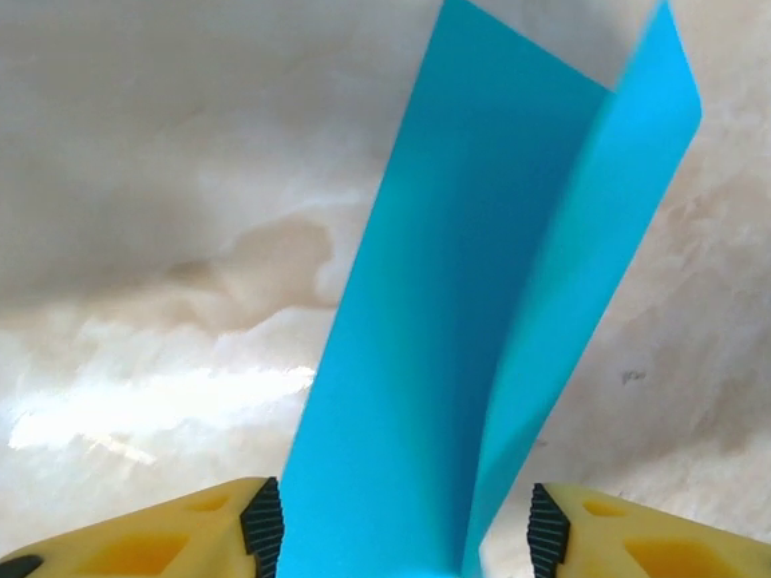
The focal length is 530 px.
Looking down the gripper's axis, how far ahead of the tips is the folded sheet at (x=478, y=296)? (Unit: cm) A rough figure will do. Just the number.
8
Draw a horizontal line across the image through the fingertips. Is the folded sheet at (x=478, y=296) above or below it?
above
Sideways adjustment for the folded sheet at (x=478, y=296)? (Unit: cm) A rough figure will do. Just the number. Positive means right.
+2
